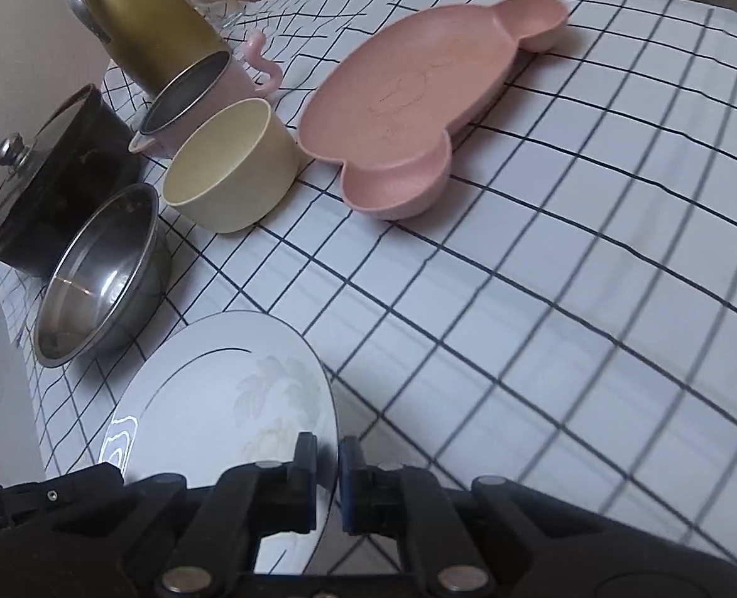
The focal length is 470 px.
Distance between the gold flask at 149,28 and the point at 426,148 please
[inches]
18.7 in

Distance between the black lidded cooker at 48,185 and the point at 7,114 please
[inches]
22.0 in

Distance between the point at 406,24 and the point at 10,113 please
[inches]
33.5 in

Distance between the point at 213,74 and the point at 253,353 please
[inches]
15.3 in

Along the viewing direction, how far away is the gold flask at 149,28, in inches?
19.7 in

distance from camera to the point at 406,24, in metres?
0.358 m

